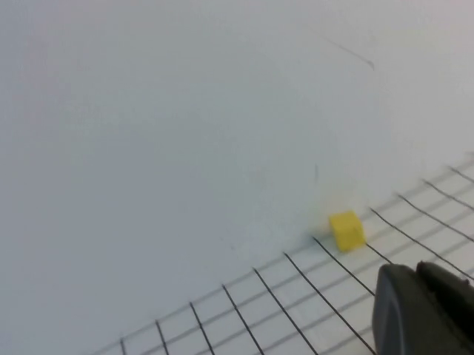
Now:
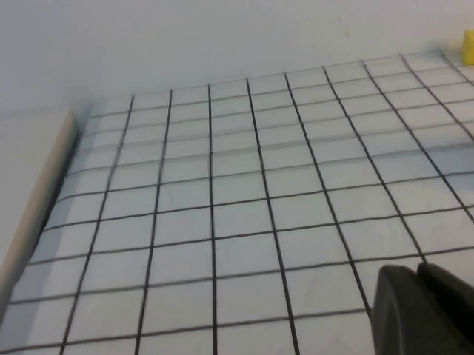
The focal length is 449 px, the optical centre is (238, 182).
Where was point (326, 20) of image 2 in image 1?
[211, 250]
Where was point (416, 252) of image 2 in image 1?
out of view
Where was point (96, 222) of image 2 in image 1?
out of view
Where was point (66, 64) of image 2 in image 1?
out of view
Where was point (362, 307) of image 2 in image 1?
out of view
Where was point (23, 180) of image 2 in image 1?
out of view
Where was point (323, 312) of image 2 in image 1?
out of view
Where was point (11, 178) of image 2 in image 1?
out of view
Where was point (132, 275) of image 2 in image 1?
out of view
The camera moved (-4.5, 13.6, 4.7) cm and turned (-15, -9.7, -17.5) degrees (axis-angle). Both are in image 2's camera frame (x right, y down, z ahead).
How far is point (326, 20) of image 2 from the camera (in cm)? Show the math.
Same point in image 1: (211, 250)
Lens distortion: small
With the camera's turn undone = (211, 250) rotated by (15, 9.7, 17.5) degrees = (285, 134)
Disparity in y = 134 − 20 = 114 px
Pixels from centre = 134 − 182 = -48 px
Depth = (focal length × move down − pixels from centre × move ahead) / disparity = (449 × 13.6 − (-48) × 4.7) / 114 = (6106.4 − (-225.6)) / 114 = 6332 / 114 = 55.5 cm
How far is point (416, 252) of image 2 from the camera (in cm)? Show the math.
Same point in image 1: out of view, so can't triangulate
Estimated depth ≈ 33.3 cm
